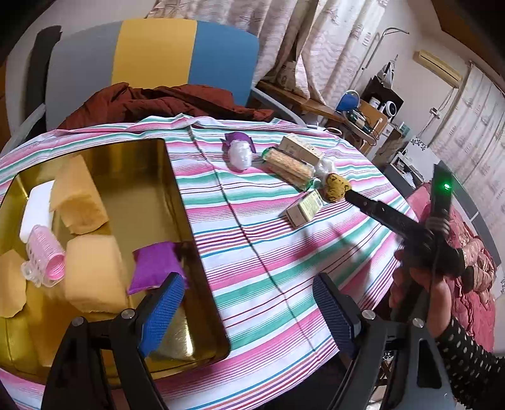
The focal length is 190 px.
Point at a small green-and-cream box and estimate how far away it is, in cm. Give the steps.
Location: (305, 210)
Edge pixels: (297, 200), (312, 219)
Size in the image = sqrt((312 - 297)^2 + (219 - 200)^2) = 24 px
True size ≈ 3.5 cm
Depth = focal length * true size / size in the image = 190 * 3.5 / 24 = 27.7 cm
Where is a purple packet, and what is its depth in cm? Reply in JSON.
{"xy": [156, 265], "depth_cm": 15.2}
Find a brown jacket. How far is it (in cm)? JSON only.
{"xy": [164, 101], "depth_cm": 44.5}
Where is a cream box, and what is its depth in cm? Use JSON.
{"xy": [300, 148], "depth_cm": 40.2}
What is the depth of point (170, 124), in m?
0.372
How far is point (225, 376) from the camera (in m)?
0.134
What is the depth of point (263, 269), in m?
0.220
